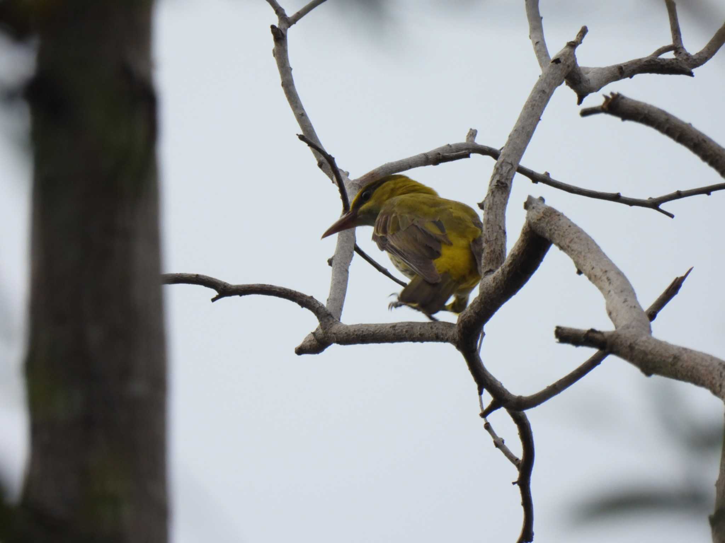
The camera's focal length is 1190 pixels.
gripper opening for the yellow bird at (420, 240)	74mm
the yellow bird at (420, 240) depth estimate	703mm
